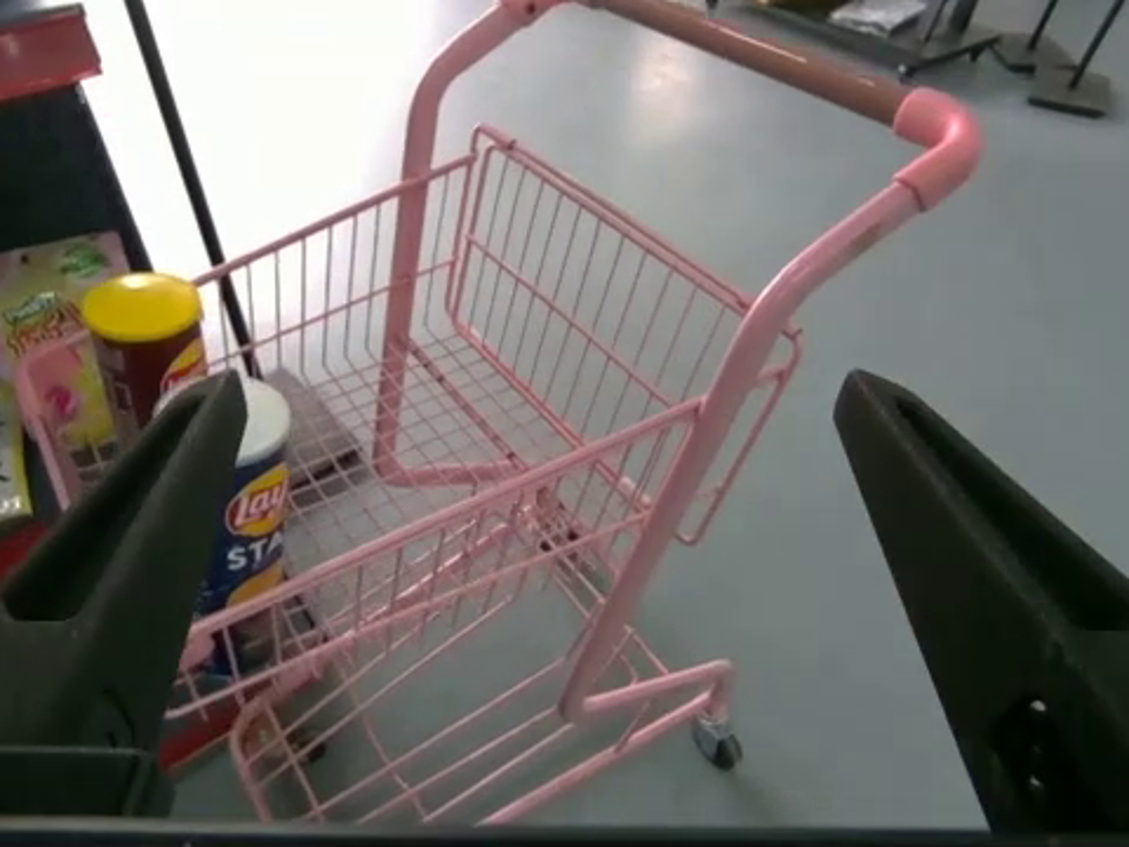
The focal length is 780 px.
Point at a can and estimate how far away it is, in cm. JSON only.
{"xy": [142, 307], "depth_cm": 47.4}
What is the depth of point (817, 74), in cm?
49.6
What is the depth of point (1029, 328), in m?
1.670
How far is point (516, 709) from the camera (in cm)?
106.5
